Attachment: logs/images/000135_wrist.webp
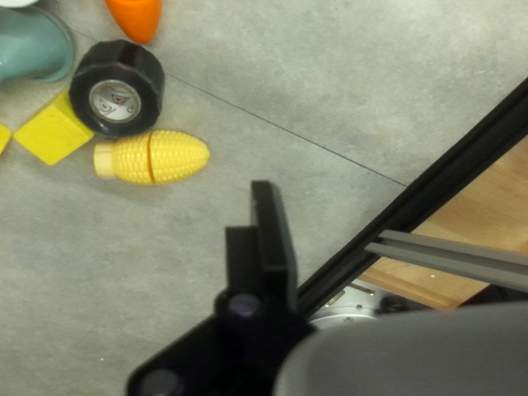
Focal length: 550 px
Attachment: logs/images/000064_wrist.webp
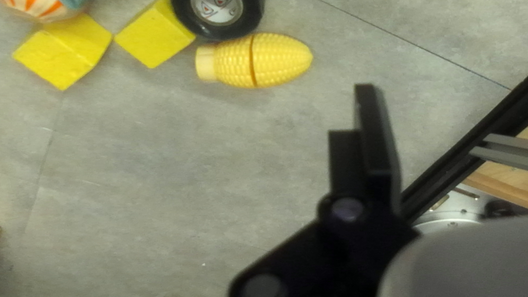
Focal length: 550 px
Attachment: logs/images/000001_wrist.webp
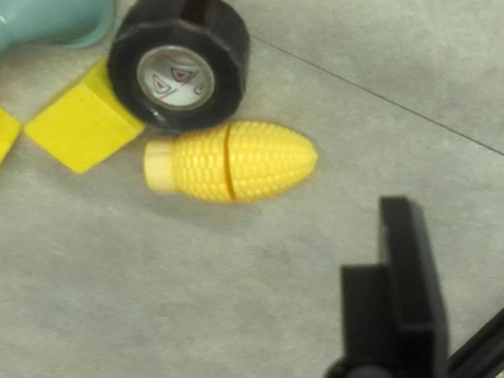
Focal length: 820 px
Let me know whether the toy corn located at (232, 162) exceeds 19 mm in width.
yes
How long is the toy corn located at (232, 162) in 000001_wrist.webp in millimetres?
79 mm
